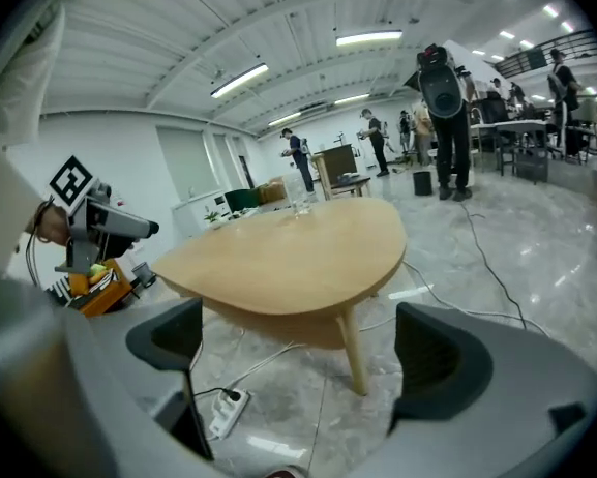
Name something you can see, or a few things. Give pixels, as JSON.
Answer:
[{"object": "pale wooden leg", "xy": [354, 350]}]

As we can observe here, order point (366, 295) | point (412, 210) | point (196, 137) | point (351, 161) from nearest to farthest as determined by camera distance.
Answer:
point (366, 295) < point (412, 210) < point (351, 161) < point (196, 137)

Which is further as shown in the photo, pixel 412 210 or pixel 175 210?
pixel 175 210

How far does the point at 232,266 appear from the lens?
0.314 metres

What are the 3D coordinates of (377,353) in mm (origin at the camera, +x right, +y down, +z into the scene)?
(264, 393, 437)

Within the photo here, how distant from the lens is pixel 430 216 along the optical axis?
108.0cm

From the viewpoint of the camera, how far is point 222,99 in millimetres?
2644

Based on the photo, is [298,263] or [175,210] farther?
[175,210]

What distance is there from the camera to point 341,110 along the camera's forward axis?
4.205m

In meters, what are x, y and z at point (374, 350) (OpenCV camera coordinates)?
(0.257, 0.388, 0.450)

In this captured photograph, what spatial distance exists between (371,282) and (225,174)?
4546 mm

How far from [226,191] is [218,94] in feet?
7.918

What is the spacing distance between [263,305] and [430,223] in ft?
4.463

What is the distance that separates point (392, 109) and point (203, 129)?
6.262m

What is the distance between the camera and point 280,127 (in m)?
4.761

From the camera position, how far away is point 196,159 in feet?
9.762

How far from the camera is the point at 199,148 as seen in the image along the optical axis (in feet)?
10.132

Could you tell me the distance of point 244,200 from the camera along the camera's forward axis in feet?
11.480
